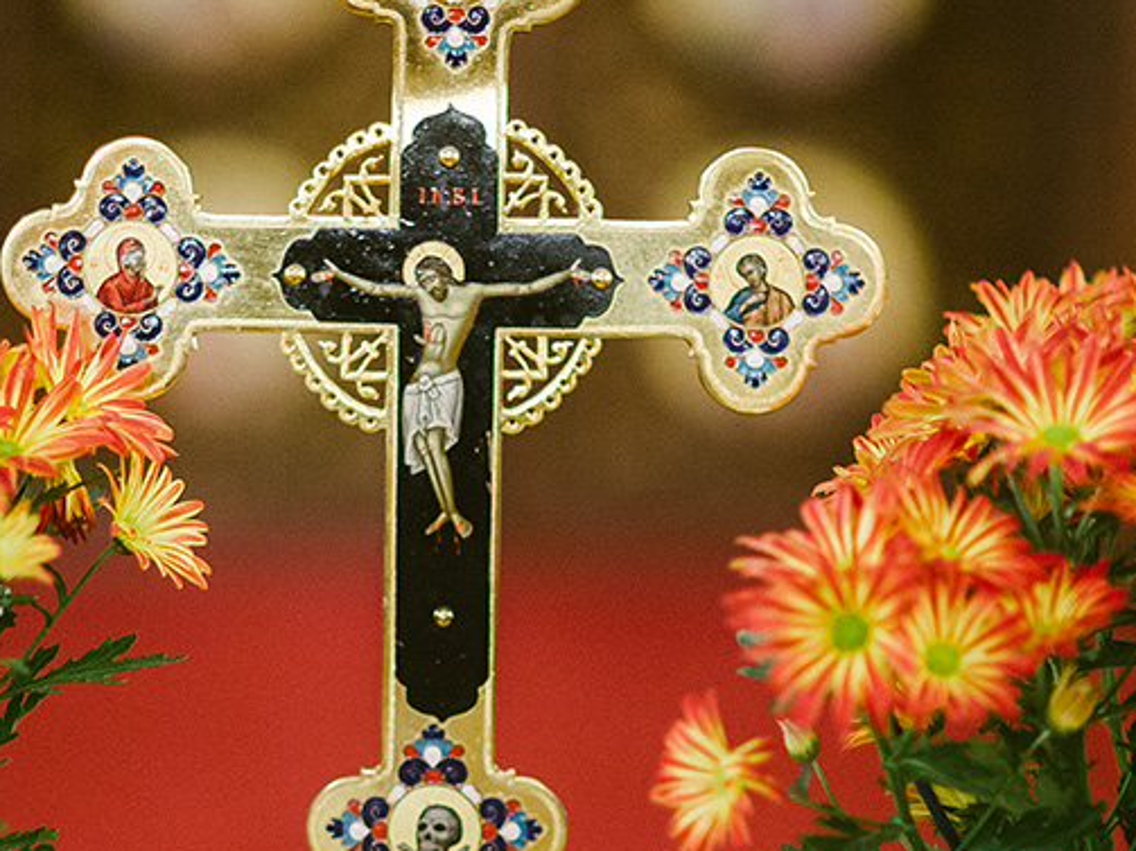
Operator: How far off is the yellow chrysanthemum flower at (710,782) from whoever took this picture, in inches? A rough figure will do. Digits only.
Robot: 34
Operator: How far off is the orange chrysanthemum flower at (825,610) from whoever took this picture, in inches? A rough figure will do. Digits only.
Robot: 32
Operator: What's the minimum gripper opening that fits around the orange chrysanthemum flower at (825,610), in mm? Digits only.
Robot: 52
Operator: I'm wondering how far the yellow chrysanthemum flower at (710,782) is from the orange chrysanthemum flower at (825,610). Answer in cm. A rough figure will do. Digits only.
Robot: 6
